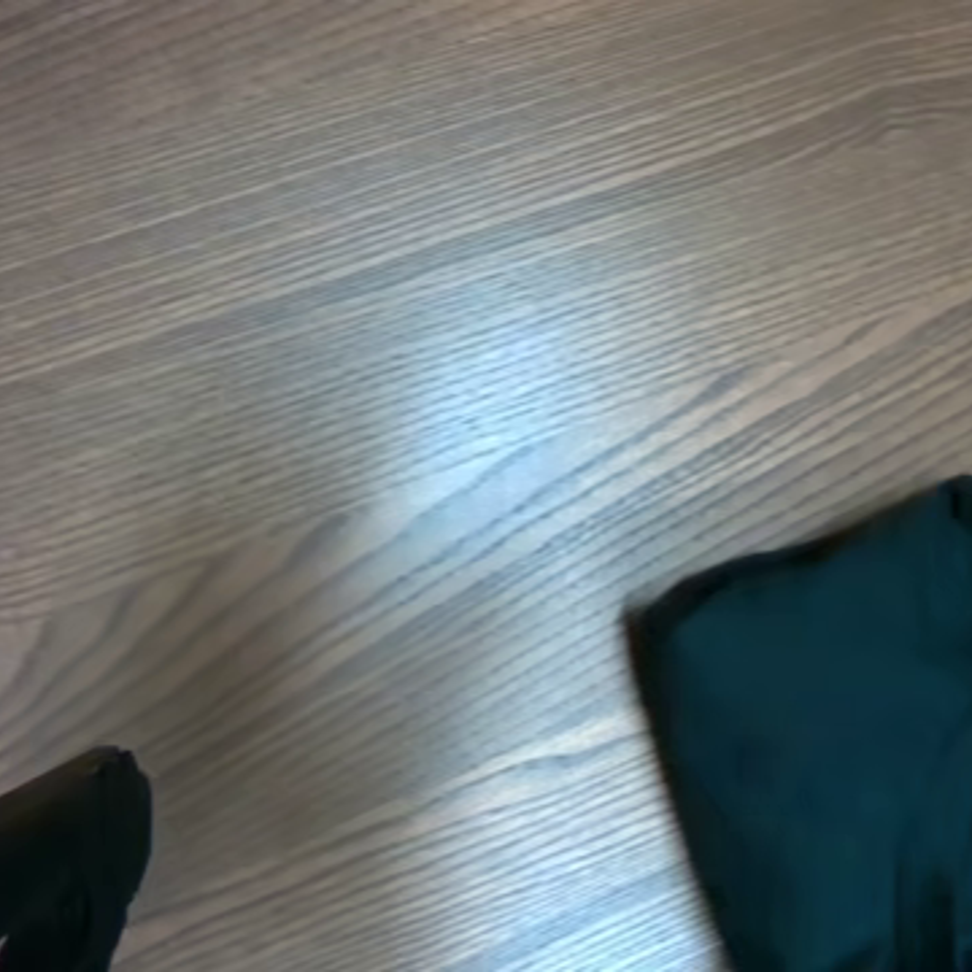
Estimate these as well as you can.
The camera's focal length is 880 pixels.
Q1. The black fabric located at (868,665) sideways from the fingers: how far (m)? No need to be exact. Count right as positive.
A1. +0.13

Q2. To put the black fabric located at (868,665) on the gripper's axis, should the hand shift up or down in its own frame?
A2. down

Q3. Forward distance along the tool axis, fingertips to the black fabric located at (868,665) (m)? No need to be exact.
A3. 0.23

